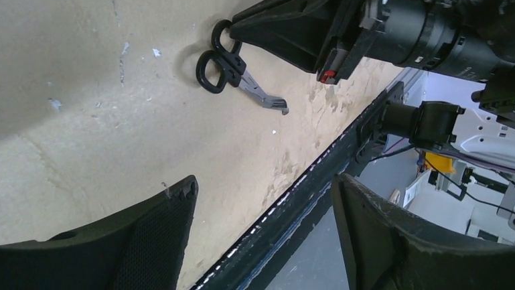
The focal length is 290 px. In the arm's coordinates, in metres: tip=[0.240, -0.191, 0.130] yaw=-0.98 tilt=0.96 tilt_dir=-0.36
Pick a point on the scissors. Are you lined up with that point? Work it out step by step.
Scissors: pixel (234, 75)
Going straight down, the gripper lands at: (153, 129)
Error right in the picture ≈ 0.075 m
Error up in the picture ≈ 0.035 m
Picture right, in the arm's axes = (cos(yaw), sin(yaw)) = (cos(-0.98), sin(-0.98)) = (0.557, -0.830)
Picture up, in the arm's axes = (-sin(yaw), cos(yaw)) = (0.830, 0.557)
Move = error right × picture right + error up × picture up = 0.075 × (0.557, -0.830) + 0.035 × (0.830, 0.557) = (0.071, -0.043) m
Target = tip + move = (0.240, -0.191) + (0.071, -0.043) = (0.311, -0.234) m
Distance to move = √(0.071² + (-0.043)²) = 0.083 m
Lined up (within 0.02 m)? 0.083 ≥ 0.02, so no
